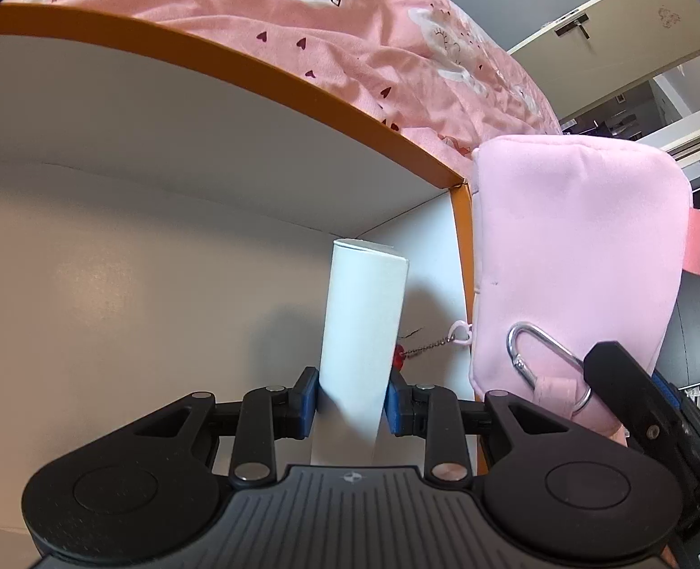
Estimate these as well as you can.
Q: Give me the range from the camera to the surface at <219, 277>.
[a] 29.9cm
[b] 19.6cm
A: [b] 19.6cm
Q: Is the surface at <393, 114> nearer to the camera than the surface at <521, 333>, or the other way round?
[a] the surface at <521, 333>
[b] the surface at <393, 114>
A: [a] the surface at <521, 333>
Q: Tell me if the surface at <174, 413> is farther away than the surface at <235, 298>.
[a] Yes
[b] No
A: [b] No
